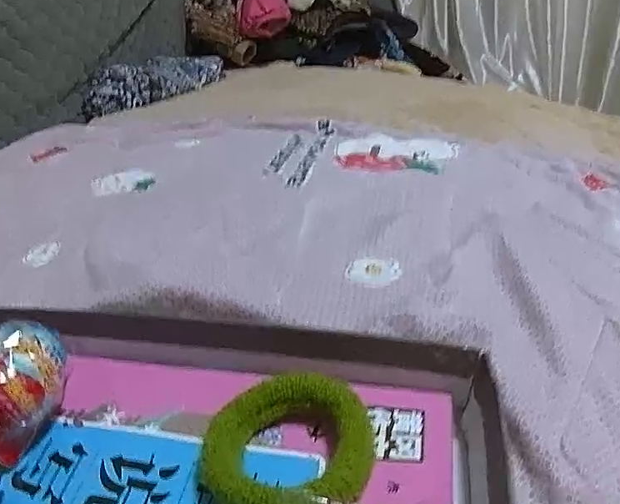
[request] Which sits closer to the camera, point (409, 121) or point (50, 395), in this frame?
[reply] point (50, 395)
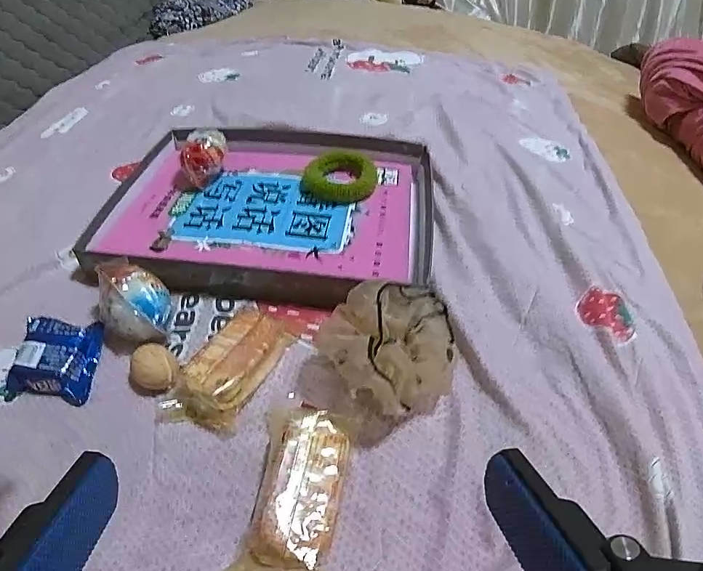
[request] Which sits closer to the camera, point (54, 454) or point (400, 258), in this frame?
[reply] point (54, 454)
